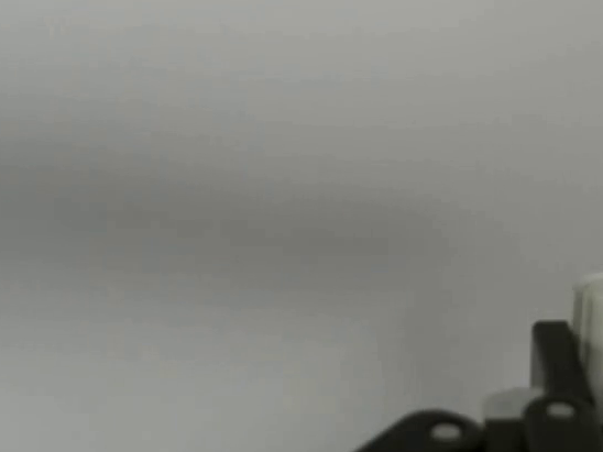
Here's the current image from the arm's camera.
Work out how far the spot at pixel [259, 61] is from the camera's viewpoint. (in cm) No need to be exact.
approximately 23 centimeters
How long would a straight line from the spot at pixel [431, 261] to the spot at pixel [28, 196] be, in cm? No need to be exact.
approximately 13 centimeters
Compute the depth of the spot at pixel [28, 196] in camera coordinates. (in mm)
approximately 272 millimeters
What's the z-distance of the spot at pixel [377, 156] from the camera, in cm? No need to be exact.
approximately 23 centimeters
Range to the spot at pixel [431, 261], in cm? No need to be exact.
approximately 24 centimeters
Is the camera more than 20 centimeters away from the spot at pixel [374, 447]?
no
